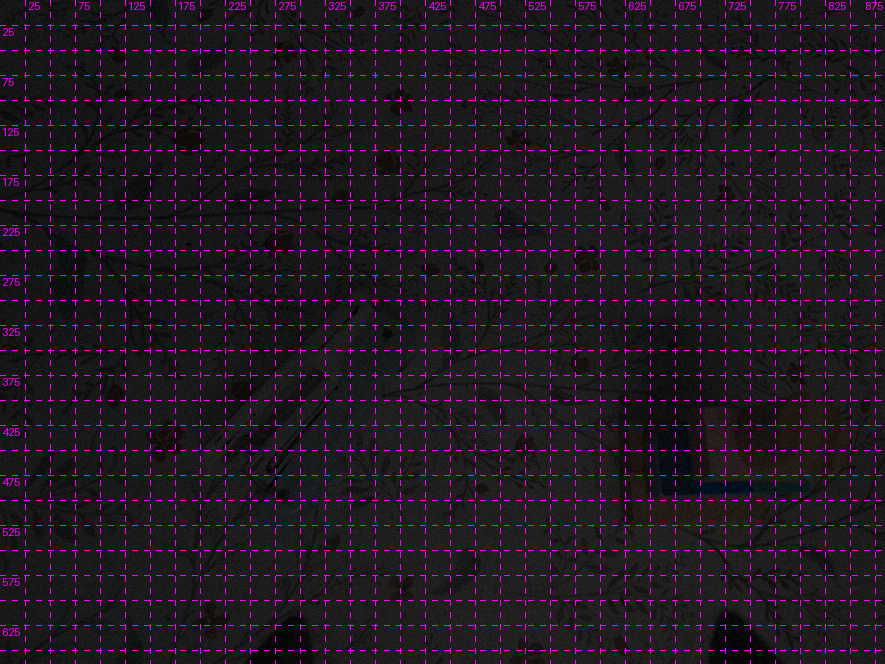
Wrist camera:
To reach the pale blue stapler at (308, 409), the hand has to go left.
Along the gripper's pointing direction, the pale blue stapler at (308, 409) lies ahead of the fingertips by 15.0 centimetres.
